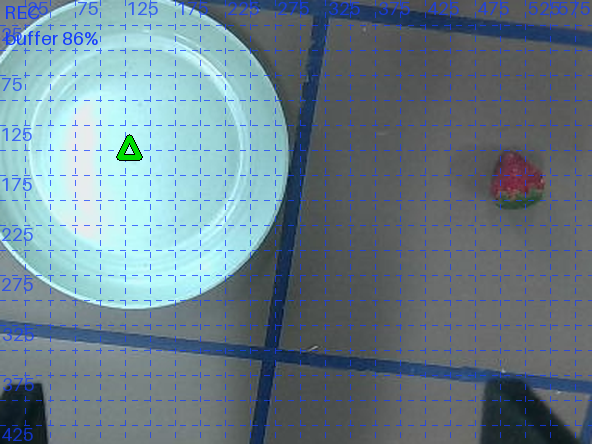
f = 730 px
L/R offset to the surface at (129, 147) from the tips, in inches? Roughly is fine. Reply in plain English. It's 3 inches to the left.
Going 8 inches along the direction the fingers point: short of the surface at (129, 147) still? yes
